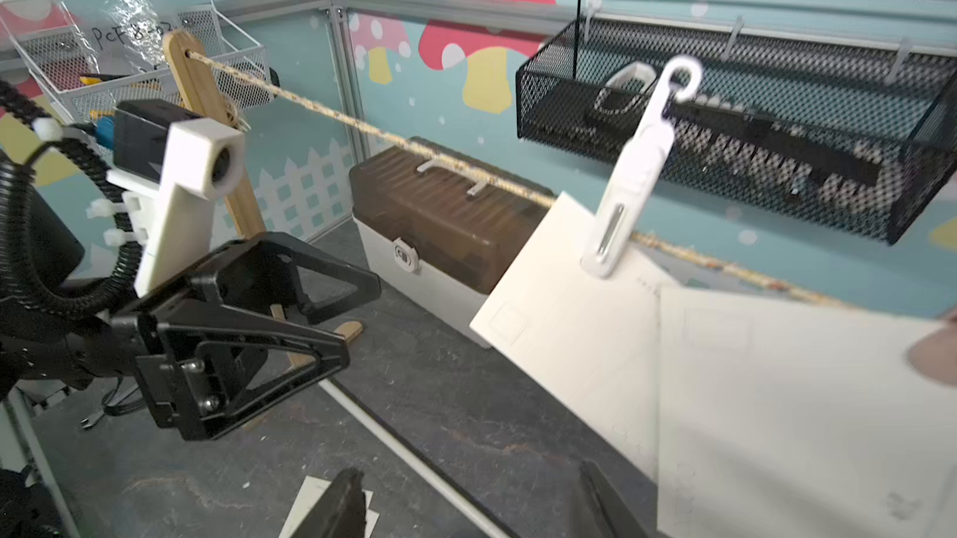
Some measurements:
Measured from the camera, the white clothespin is 13.7 centimeters away.
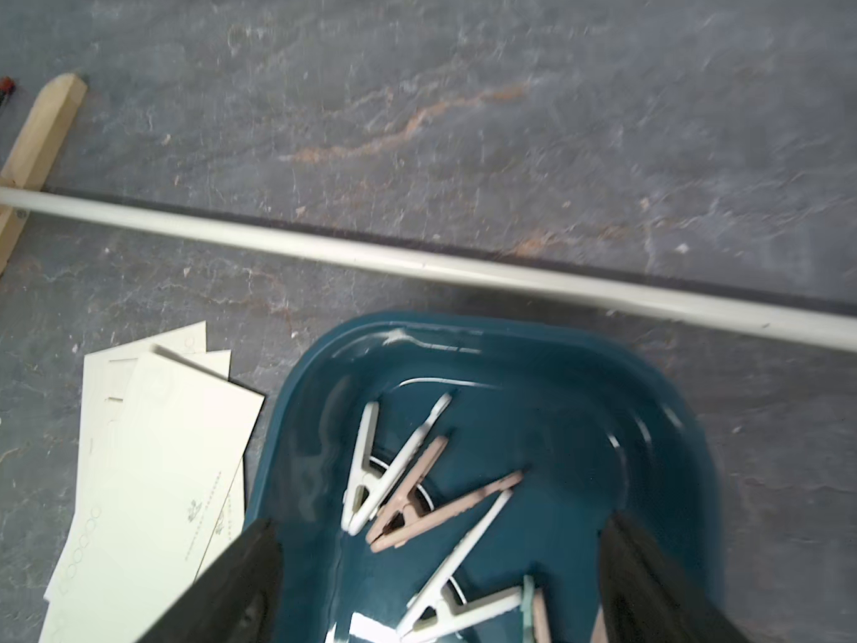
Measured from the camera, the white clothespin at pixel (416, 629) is 19.8 centimeters away.
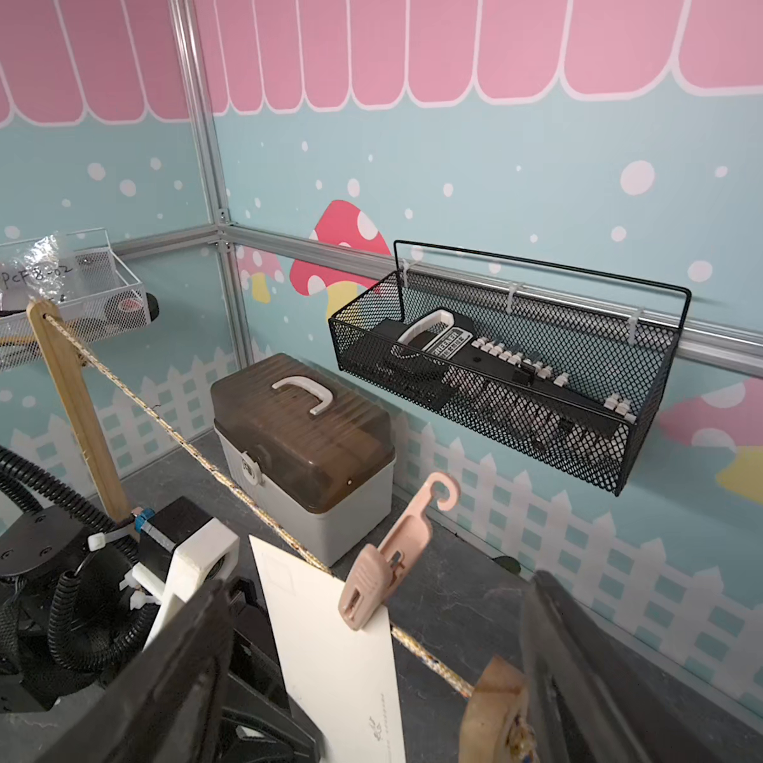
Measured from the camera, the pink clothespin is 17.0 centimeters away.
